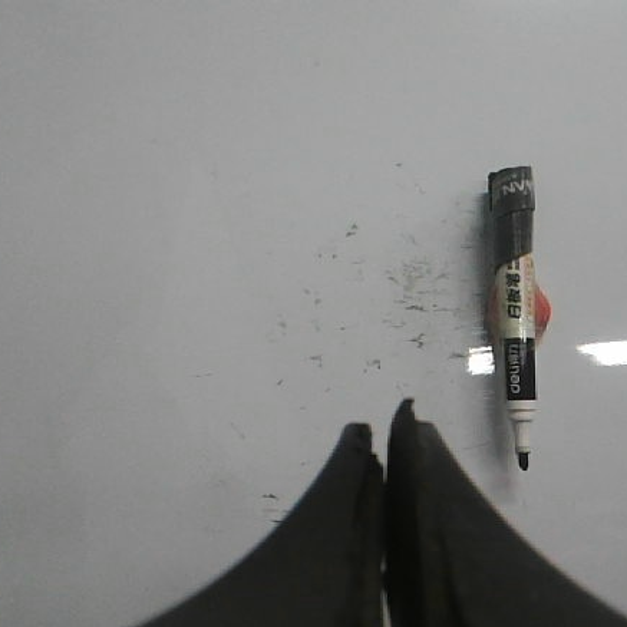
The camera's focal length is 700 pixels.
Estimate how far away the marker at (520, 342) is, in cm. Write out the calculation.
Real size ≈ 13.8 cm
Endpoints: (516, 167), (523, 469)
Size in the image = sqrt((523 - 516)^2 + (469 - 167)^2) = 302 px
Distance from the camera = focal length * real size / size in the image = 700 * 13.8 / 302 = 32.0 cm
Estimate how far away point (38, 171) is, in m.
0.361
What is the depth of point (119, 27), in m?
0.370
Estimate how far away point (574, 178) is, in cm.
35.1
